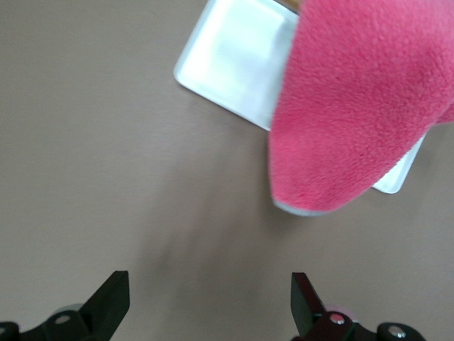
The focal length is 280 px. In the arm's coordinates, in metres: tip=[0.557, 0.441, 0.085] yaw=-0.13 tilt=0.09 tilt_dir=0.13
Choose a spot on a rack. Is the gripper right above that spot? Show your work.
Rack: at (235, 60)
Going straight down, the gripper lands at: (209, 235)
Gap right in the picture ≈ 0.027 m
Gap up in the picture ≈ 0.159 m
Picture right, in the arm's axes = (cos(yaw), sin(yaw)) = (cos(-0.13), sin(-0.13)) = (0.992, -0.130)
Picture up, in the arm's axes = (-sin(yaw), cos(yaw)) = (0.130, 0.992)
Move = gap right × picture right + gap up × picture up = 0.027 × (0.992, -0.130) + 0.159 × (0.130, 0.992) = (0.047, 0.154) m
Target = tip + move = (0.557, 0.441) + (0.047, 0.154) = (0.604, 0.595) m
Distance to move = √(0.047² + 0.154²) = 0.161 m
Lined up (within 0.02 m)? 0.161 ≥ 0.02, so no
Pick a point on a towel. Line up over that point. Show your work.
Towel: at (355, 106)
Going straight down, the gripper lands at: (209, 235)
Gap right in the picture ≈ 0.085 m
Gap up in the picture ≈ 0.100 m
Picture right, in the arm's axes = (cos(yaw), sin(yaw)) = (cos(-0.13), sin(-0.13)) = (0.992, -0.130)
Picture up, in the arm's axes = (-sin(yaw), cos(yaw)) = (0.130, 0.992)
Move = gap right × picture right + gap up × picture up = 0.085 × (0.992, -0.130) + 0.100 × (0.130, 0.992) = (0.097, 0.088) m
Target = tip + move = (0.557, 0.441) + (0.097, 0.088) = (0.654, 0.529) m
Distance to move = √(0.097² + 0.088²) = 0.131 m
Lined up before moving (within 0.02 m)? 0.131 ≥ 0.02, so no
